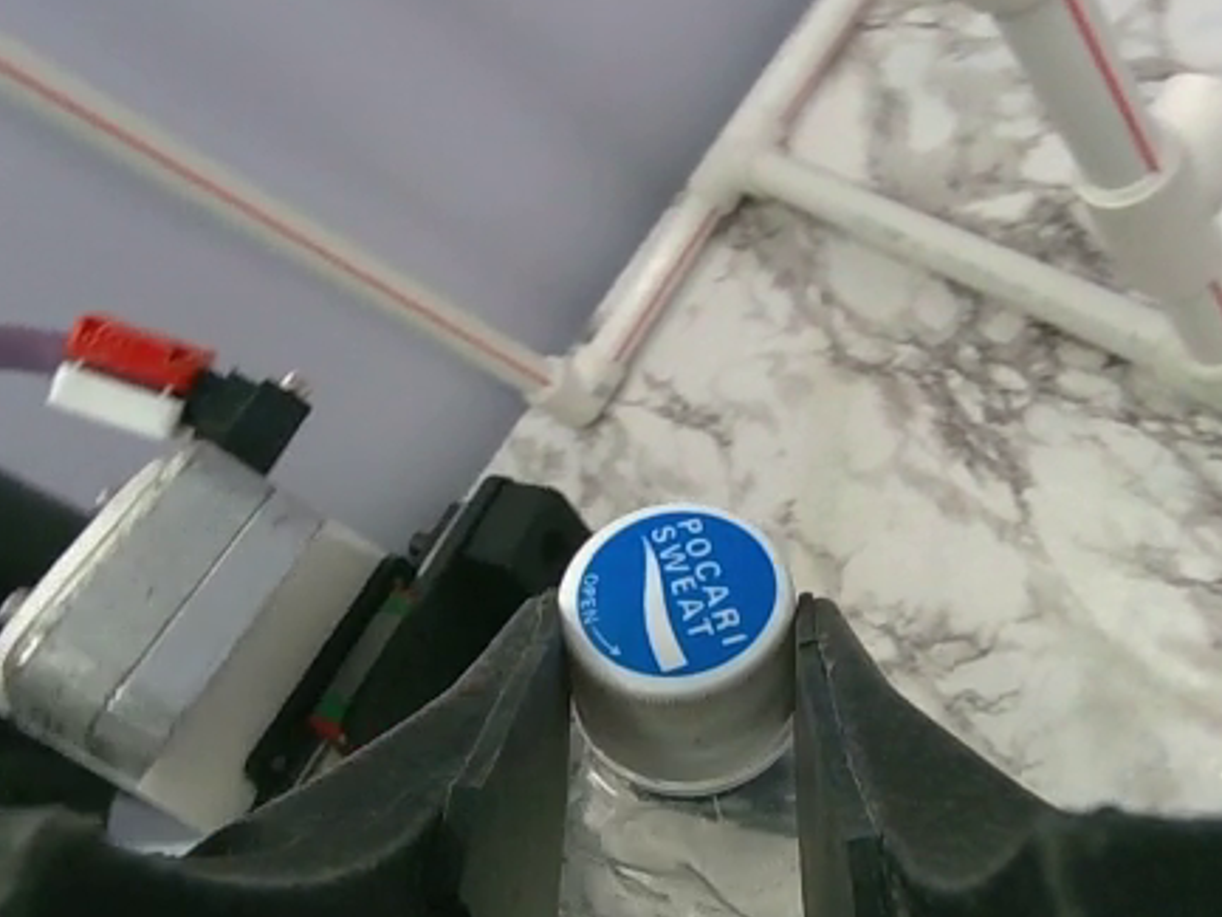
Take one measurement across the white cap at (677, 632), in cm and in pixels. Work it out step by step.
Physical size ≈ 3.6 cm
Edge pixels: (677, 506), (677, 794)
Size in pixels = 794 − 506 = 288 px
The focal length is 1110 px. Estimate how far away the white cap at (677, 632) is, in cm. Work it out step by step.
Depth = focal length × physical size / size in pixels = 1110 × 3.6 / 288 = 13.9 cm
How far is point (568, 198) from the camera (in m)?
0.766
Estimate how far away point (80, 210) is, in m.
0.592
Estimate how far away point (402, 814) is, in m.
0.079
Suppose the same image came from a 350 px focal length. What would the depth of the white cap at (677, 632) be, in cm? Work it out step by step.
Depth = focal length × physical size / size in pixels = 350 × 3.6 / 288 = 4.4 cm
